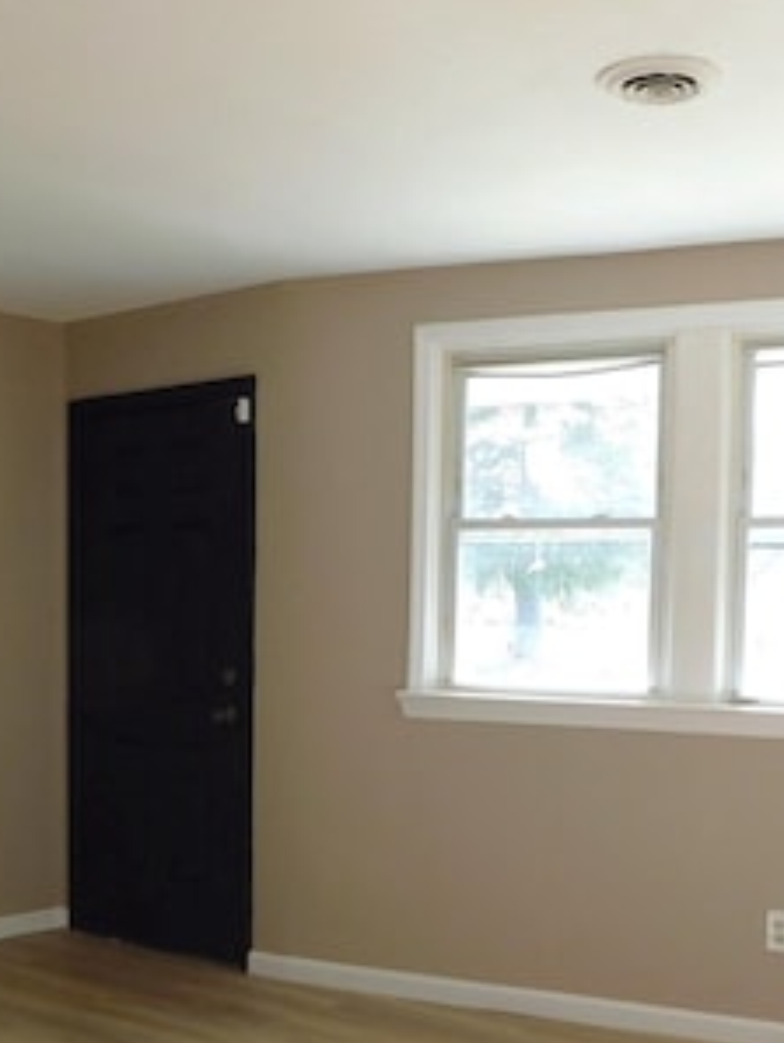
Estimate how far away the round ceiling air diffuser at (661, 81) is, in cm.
286.5
